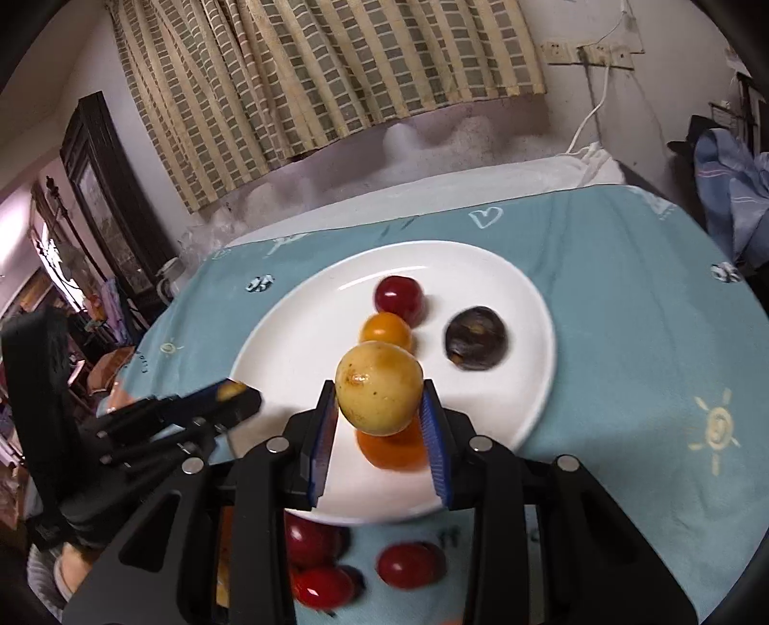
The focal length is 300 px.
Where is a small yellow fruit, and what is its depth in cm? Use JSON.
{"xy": [378, 382], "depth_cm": 10.3}
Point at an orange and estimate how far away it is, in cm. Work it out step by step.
Location: (383, 326)
Opposite edges: (363, 325), (410, 334)
Apparent size = sqrt((410 - 363)**2 + (334 - 325)**2) = 48 px
True size ~ 3.4 cm
Depth = focal length * true size / apparent size = 300 * 3.4 / 48 = 21.2 cm
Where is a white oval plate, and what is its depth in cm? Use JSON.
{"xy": [297, 343], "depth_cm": 28.1}
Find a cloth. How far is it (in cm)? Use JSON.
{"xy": [244, 87], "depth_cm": 65.0}
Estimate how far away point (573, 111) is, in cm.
61.8
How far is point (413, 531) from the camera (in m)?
0.131
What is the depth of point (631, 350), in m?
0.140
